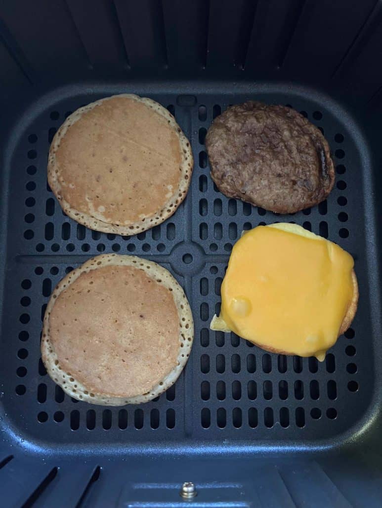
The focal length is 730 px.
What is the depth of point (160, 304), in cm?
44.8
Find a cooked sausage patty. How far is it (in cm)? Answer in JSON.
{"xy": [270, 157], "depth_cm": 45.6}
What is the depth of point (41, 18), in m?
0.428
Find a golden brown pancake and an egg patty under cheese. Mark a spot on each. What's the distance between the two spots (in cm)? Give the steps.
Golden brown pancake: at (116, 331), depth ≈ 44.4 cm
Egg patty under cheese: at (287, 290), depth ≈ 43.3 cm
Difference in the image plane ≈ 10.5 cm
Depth difference = 44.4 − 43.3 = 1.1 cm
Straight-line distance = √(difference in the image plane² + depth difference²) = √(10.5² + 1.1²) = 10.6 cm
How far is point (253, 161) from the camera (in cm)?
45.6
